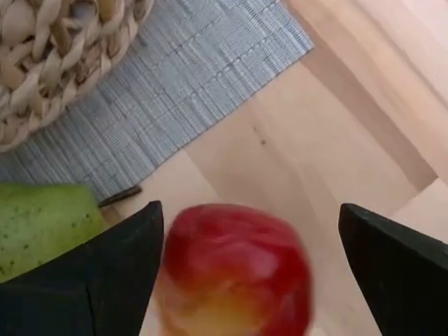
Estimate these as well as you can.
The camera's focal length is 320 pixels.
**If I stand where the camera is, which way do I move my hand to go from the red apple near 236,269 to the green pear near 1,227, left or right? Answer in JSON.**
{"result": "left"}

**Suppose the green pear near 1,227 and the red apple near 236,269 trade spots. Would the green pear near 1,227 then be the one farther right in the image? Answer in JSON.**
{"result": "yes"}

